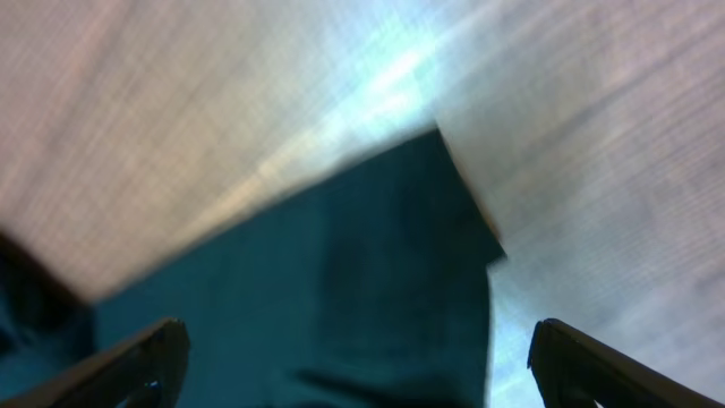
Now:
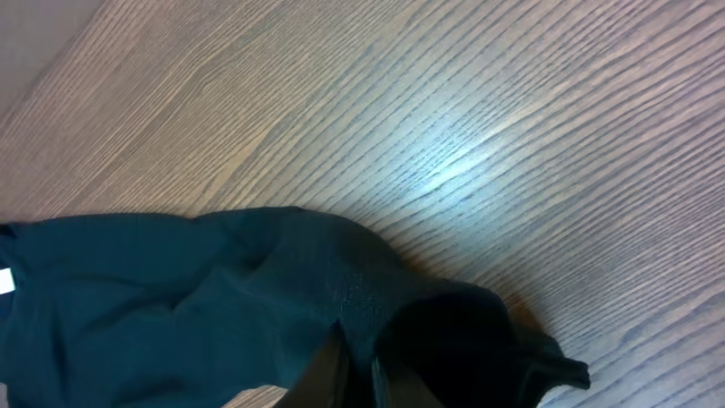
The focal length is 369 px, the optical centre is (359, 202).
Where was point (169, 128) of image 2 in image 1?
out of view
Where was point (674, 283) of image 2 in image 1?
out of view
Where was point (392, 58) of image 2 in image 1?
out of view
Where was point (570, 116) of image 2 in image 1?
out of view
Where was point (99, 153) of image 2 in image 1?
out of view
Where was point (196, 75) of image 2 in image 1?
out of view
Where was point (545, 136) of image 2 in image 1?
out of view
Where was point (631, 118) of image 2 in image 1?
out of view
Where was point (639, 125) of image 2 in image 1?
out of view
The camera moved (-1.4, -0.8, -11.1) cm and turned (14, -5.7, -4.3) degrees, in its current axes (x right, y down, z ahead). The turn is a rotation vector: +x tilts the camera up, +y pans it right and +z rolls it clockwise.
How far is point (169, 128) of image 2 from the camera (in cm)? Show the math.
Match in image 1: out of view, so can't triangulate
Depth by eye ~ 37.6 cm
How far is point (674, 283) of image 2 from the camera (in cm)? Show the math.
Match in image 1: out of view, so can't triangulate
Depth by eye ~ 23.8 cm
